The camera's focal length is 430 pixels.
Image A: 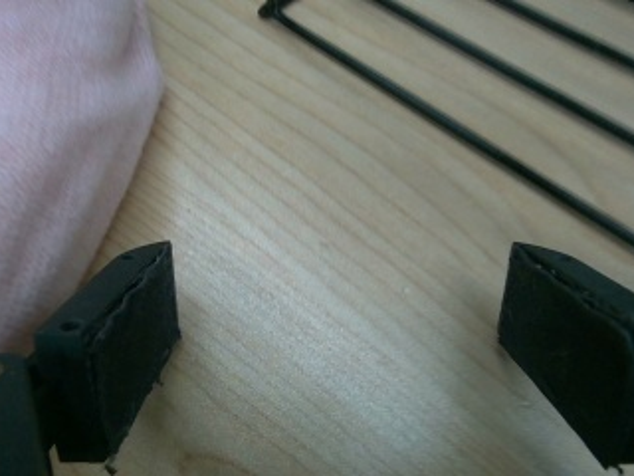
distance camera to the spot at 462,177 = 13 centimetres.
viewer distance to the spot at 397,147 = 13 centimetres.
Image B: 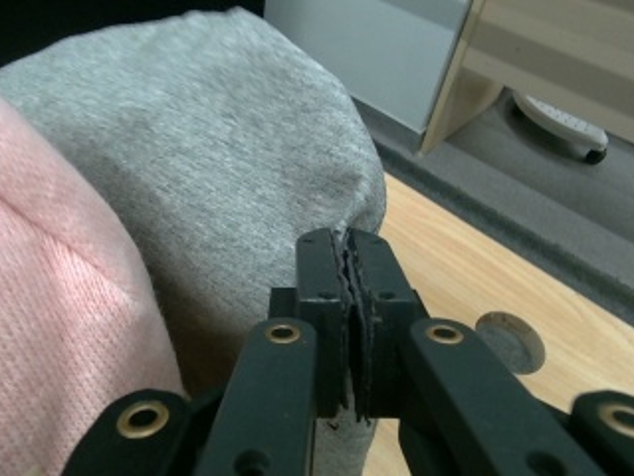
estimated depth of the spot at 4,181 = 8 centimetres.
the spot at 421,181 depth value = 140 centimetres.
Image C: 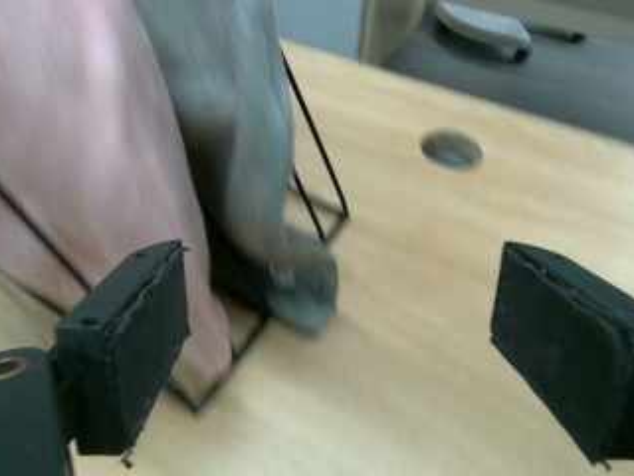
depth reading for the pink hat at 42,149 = 12 centimetres.
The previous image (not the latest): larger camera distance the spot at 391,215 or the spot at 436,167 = The spot at 436,167.
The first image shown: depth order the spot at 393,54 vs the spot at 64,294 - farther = The spot at 393,54.
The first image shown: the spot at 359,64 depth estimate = 14 centimetres.
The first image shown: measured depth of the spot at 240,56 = 15 centimetres.
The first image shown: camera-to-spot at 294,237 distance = 12 centimetres.
